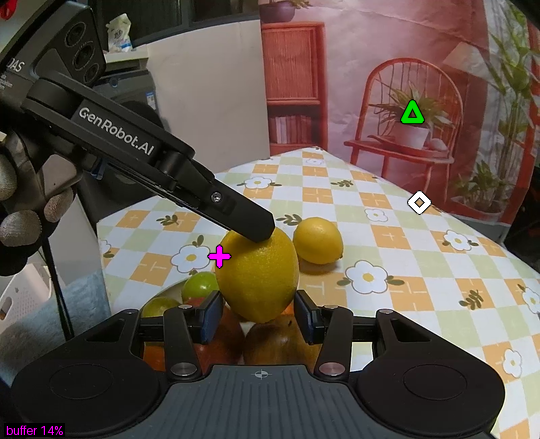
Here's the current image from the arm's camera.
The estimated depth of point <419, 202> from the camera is 0.423m.
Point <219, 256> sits 0.138m from the camera.
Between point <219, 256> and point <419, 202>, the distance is 0.452m.
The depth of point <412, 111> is 0.678m.
